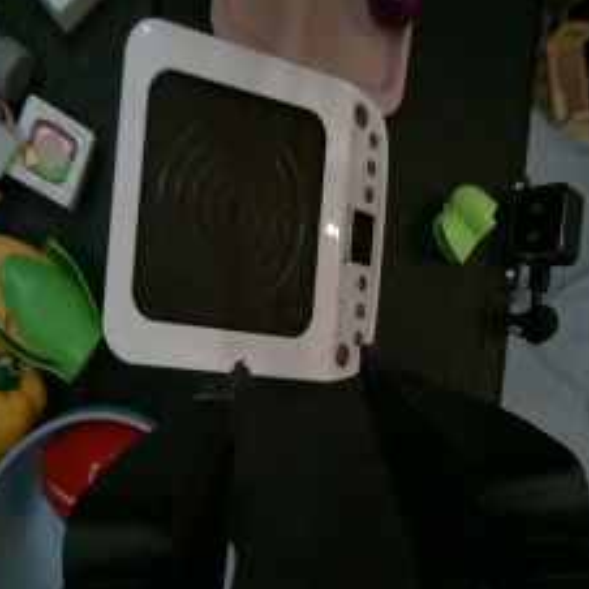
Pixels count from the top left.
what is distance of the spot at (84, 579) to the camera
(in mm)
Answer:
About 68 mm from the camera.
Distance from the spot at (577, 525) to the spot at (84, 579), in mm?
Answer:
Roughly 86 mm in a straight line.
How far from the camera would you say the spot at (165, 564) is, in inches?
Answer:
The spot at (165, 564) sits about 2.7 in away.
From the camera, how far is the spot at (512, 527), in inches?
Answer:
About 2.8 in.
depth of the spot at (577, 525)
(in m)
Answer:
I'd say 0.070 m.
